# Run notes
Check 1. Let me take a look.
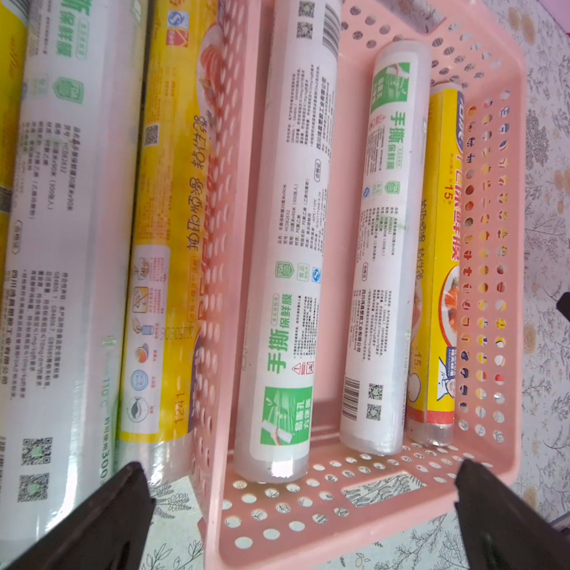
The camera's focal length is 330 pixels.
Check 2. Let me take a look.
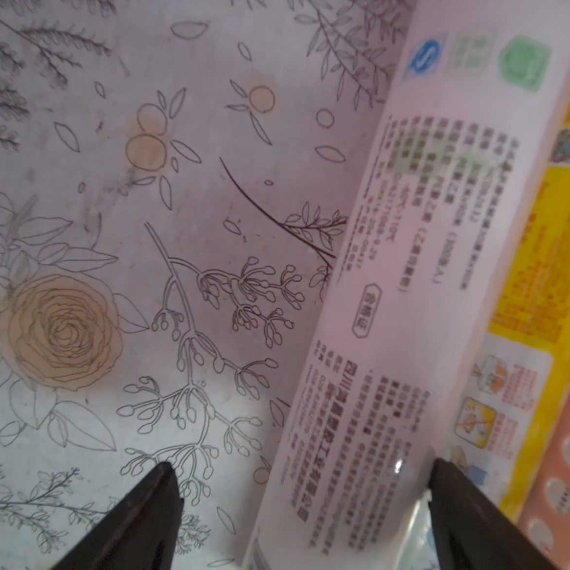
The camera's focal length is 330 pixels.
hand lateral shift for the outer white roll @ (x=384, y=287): right: 19 mm
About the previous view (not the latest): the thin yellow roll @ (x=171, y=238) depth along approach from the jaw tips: 100 mm
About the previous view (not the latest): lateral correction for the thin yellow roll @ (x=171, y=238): left
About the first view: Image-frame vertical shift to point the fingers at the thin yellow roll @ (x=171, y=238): up
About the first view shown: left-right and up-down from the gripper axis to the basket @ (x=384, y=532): right: 42 mm, down: 111 mm
